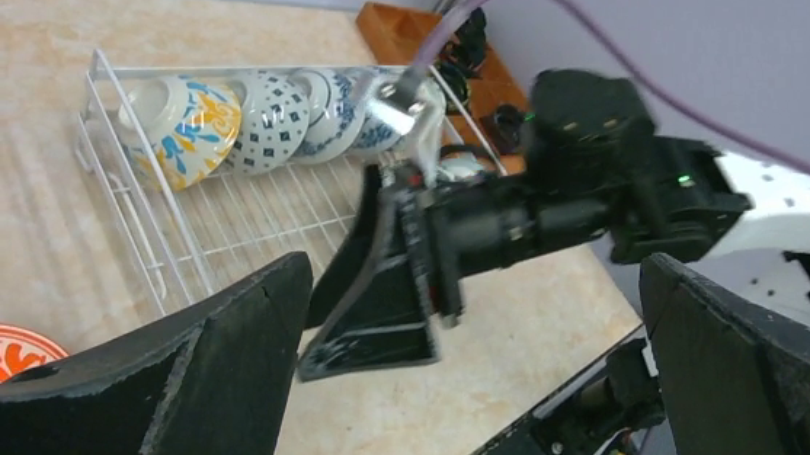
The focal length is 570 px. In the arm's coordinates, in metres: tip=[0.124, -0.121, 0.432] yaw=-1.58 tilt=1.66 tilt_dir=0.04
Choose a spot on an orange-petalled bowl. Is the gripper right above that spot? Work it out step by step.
Orange-petalled bowl: pixel (26, 349)
Spot straight below the gripper: below the picture
Error right in the picture ≈ -0.145 m
Error up in the picture ≈ 0.112 m
Picture right, in the arm's axes = (cos(yaw), sin(yaw)) = (cos(-1.58), sin(-1.58)) = (-0.009, -1.000)
Picture up, in the arm's axes = (-sin(yaw), cos(yaw)) = (1.000, -0.009)
Move = error right × picture right + error up × picture up = -0.145 × (-0.009, -1.000) + 0.112 × (1.000, -0.009) = (0.113, 0.144) m
New position = tip + move = (0.124, -0.121) + (0.113, 0.144) = (0.237, 0.023) m
Length of the move = √(0.113² + 0.144²) = 0.183 m
Lined up (within 0.02 m)? 0.183 ≥ 0.02, so no
